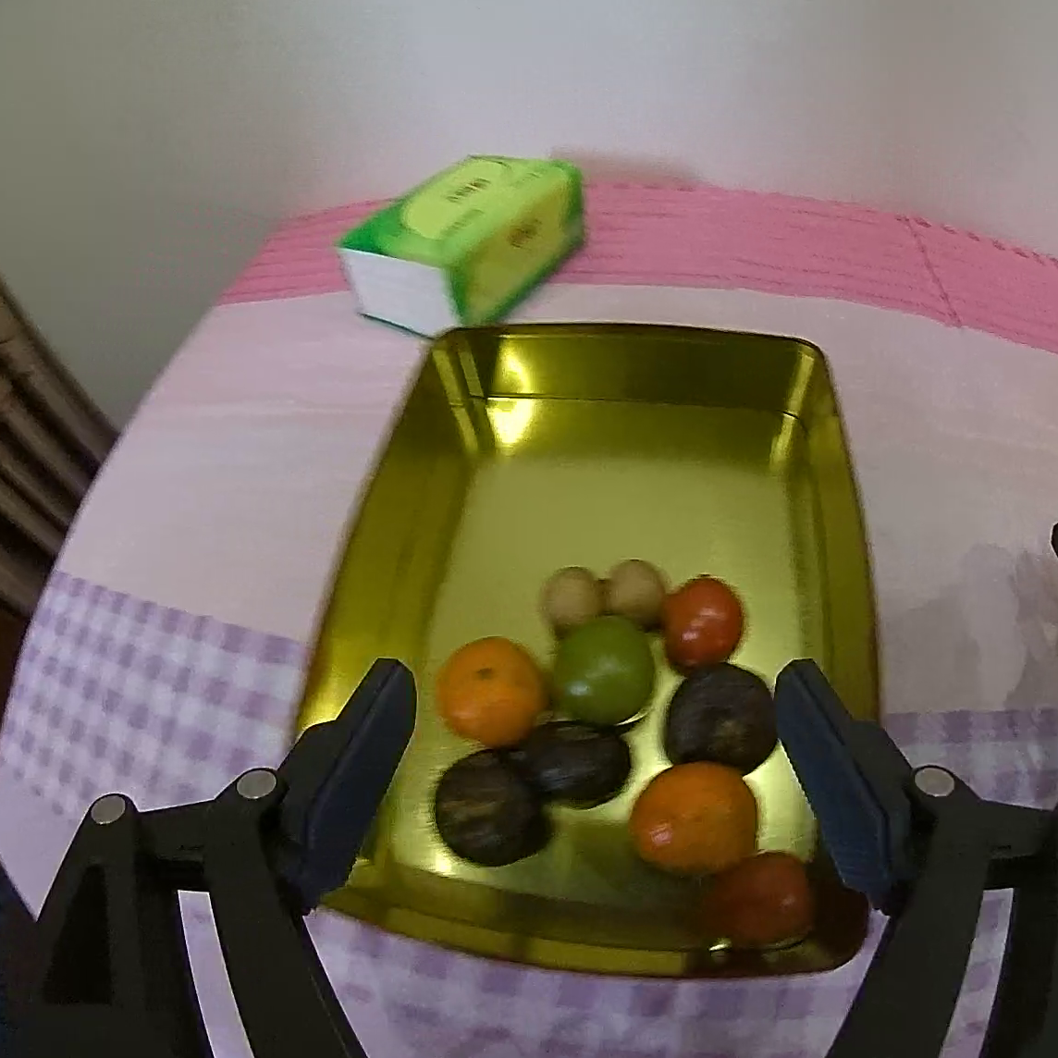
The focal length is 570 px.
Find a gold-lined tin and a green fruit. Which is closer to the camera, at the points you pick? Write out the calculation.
Gold-lined tin: pixel (830, 480), depth: about 21.5 cm
Green fruit: pixel (604, 670), depth: about 17.7 cm
Comparison: 17.7 < 21.5
Answer: green fruit
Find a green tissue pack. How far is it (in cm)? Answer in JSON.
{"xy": [465, 249], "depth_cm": 27.0}
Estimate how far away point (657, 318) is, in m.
0.315
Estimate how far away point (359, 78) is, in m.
0.339
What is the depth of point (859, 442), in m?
0.258
